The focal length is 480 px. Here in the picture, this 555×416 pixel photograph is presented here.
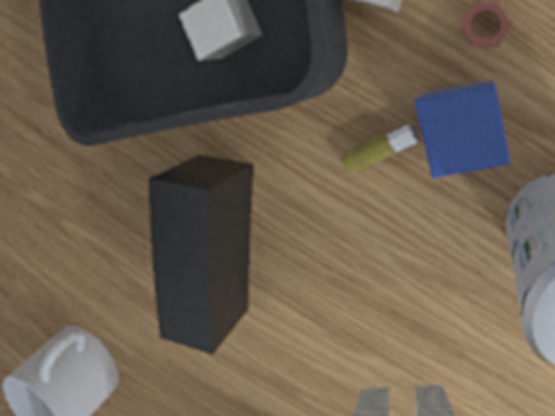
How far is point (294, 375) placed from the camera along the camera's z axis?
0.39m

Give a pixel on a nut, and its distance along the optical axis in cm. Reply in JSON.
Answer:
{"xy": [495, 12], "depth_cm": 23.2}

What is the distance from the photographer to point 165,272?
1.022 ft

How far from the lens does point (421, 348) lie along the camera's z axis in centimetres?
33.3

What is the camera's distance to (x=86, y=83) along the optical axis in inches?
13.43

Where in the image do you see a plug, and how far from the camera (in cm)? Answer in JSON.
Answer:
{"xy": [378, 149], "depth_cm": 28.4}

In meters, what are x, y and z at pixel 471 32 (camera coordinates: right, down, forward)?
(0.105, -0.101, 0.241)

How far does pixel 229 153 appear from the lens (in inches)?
13.31

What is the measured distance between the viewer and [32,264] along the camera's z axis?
46.9 cm

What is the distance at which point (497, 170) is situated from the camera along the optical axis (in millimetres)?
273

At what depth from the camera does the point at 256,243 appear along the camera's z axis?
354 mm

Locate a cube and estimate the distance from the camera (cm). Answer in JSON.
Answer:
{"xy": [462, 129], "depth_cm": 23.3}

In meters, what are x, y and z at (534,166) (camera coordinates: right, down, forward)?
(0.156, -0.027, 0.263)
